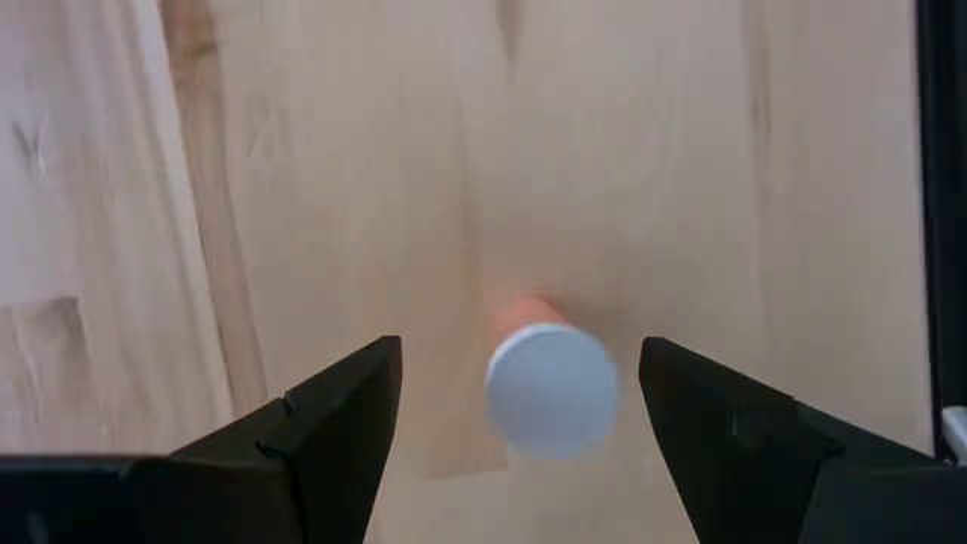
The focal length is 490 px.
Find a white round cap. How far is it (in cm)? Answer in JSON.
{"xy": [552, 389], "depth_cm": 9.6}
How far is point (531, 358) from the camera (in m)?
0.096
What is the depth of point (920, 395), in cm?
16.2
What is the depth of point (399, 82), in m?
0.151
